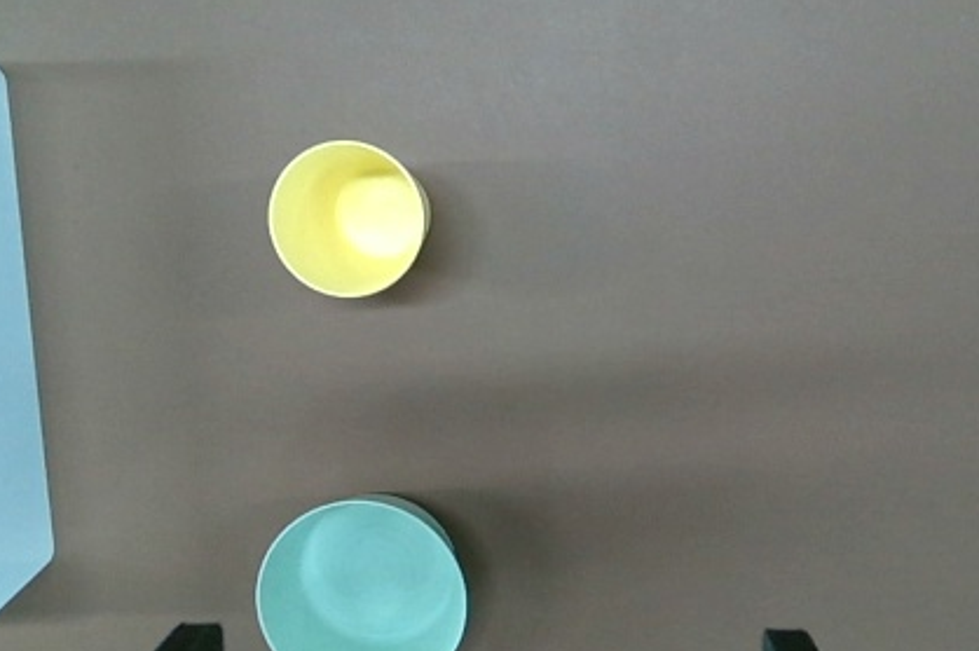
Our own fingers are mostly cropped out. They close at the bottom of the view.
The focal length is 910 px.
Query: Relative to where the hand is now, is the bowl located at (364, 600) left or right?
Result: left
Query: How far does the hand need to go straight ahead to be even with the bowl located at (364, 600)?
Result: about 14.1 inches
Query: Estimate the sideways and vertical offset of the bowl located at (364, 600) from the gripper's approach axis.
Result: 4.1 inches to the left and 5.8 inches down
